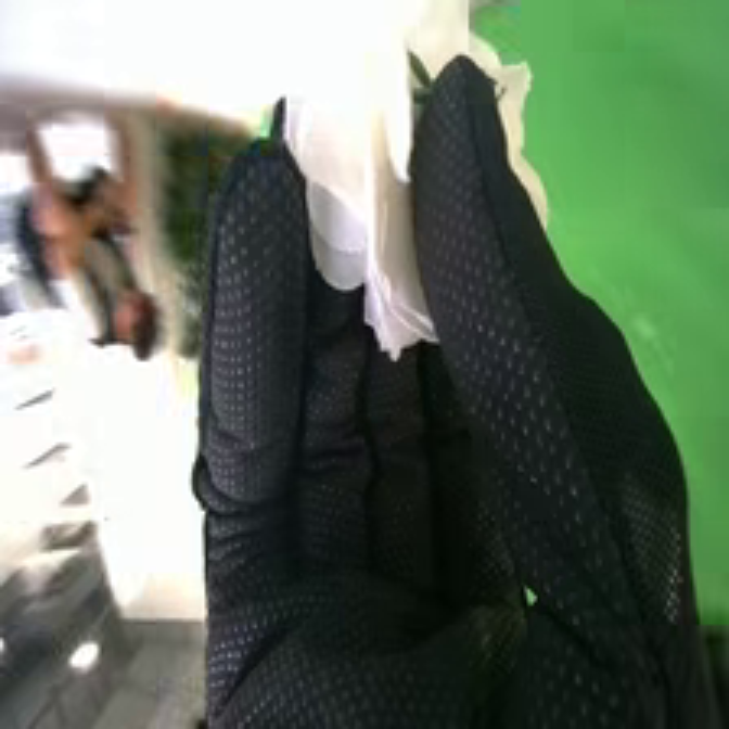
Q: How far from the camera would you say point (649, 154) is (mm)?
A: 909mm
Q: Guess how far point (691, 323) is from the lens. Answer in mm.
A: 968mm
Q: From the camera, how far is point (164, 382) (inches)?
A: 112.8in
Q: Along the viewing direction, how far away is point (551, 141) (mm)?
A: 951mm
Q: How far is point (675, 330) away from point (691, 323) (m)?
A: 0.037m
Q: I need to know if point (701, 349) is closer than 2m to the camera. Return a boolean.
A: true
